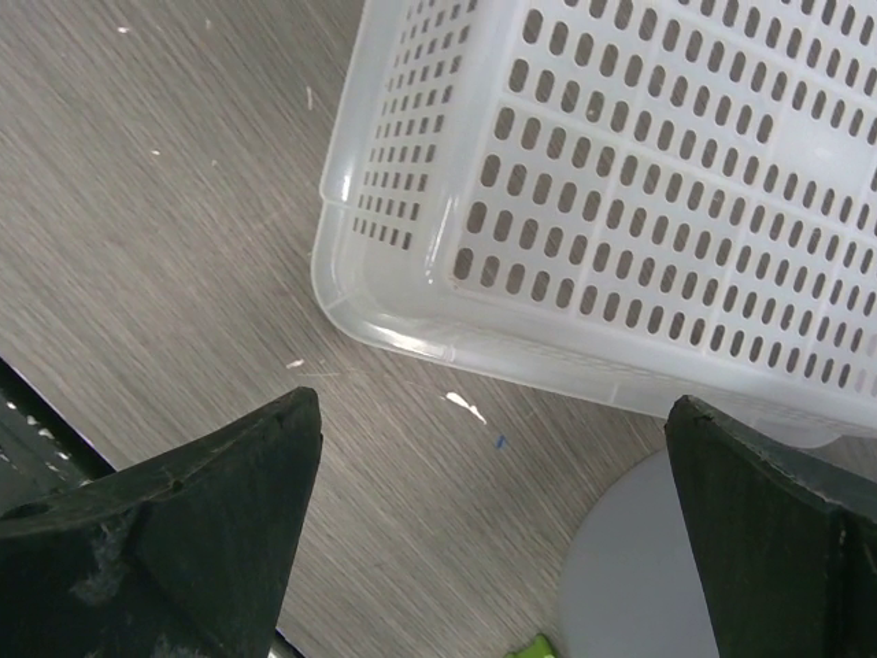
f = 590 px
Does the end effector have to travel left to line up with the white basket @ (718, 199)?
nope
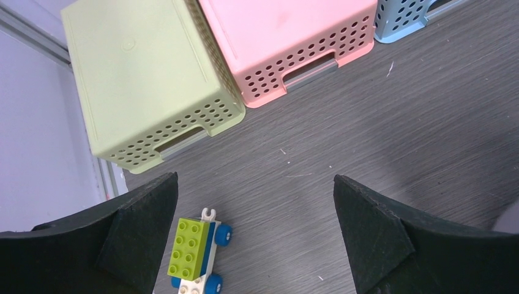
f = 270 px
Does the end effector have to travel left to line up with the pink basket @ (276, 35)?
nope
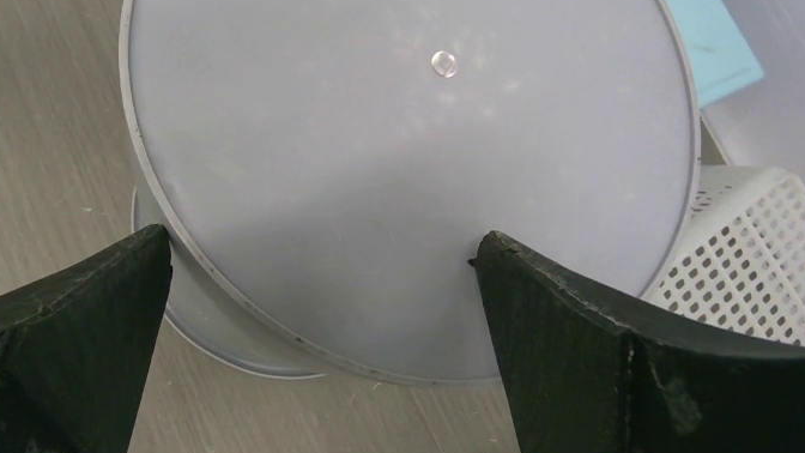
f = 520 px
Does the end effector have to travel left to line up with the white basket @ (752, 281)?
nope
